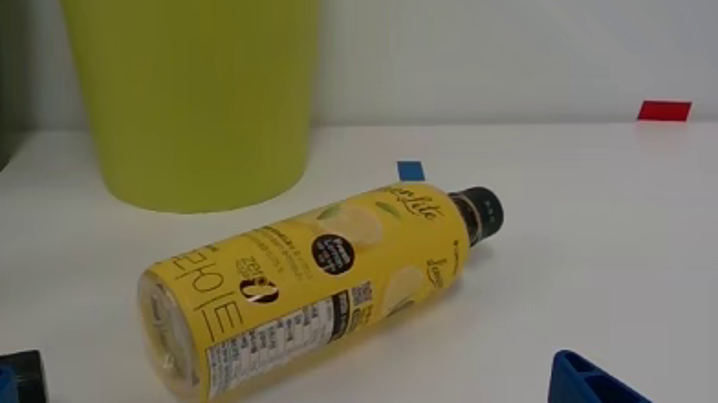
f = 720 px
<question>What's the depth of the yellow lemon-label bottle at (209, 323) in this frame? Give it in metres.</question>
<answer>about 0.293 m</answer>
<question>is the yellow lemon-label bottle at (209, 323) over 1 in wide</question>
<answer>yes</answer>
